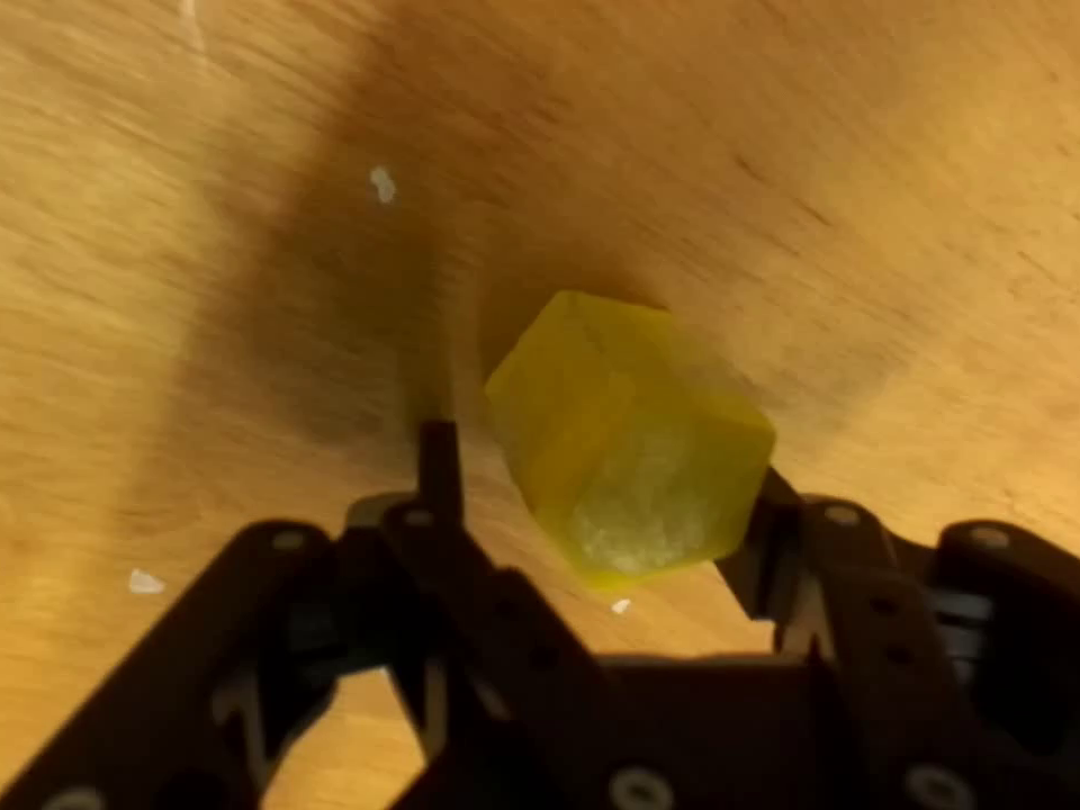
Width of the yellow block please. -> about 5.3 centimetres
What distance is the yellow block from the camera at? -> about 11.5 centimetres
